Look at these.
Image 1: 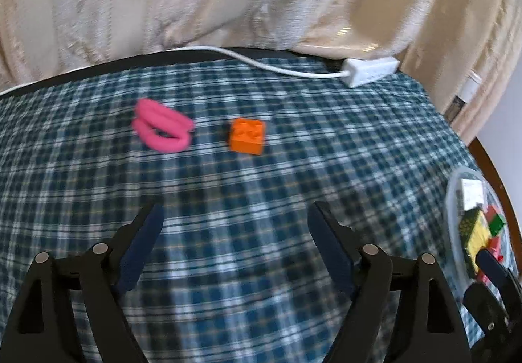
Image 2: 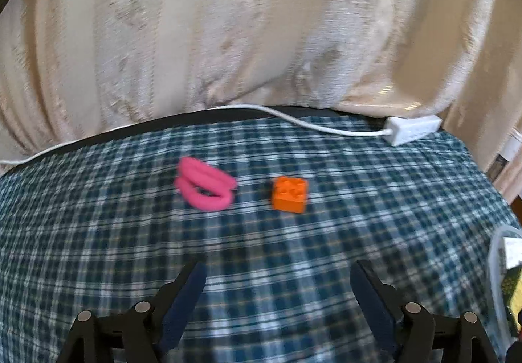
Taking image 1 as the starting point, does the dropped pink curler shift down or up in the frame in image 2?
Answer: down
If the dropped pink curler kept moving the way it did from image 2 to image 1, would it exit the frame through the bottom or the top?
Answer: the top
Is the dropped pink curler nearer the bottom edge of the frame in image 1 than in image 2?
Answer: no
